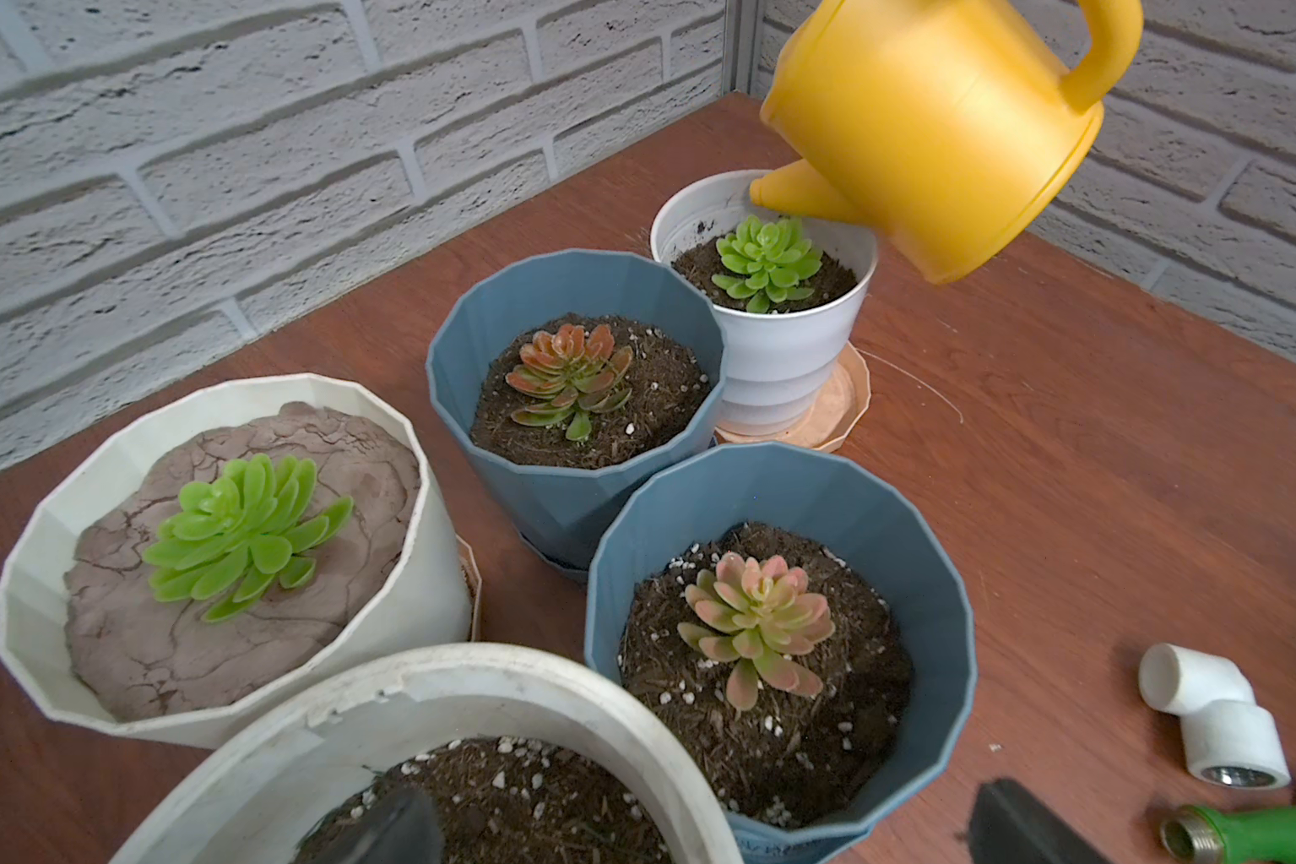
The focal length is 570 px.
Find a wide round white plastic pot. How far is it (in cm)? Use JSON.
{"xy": [200, 863], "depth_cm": 15.2}
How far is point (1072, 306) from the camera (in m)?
0.494
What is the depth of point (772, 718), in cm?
22.8
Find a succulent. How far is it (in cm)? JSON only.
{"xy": [240, 540], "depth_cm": 20.9}
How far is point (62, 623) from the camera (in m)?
0.205
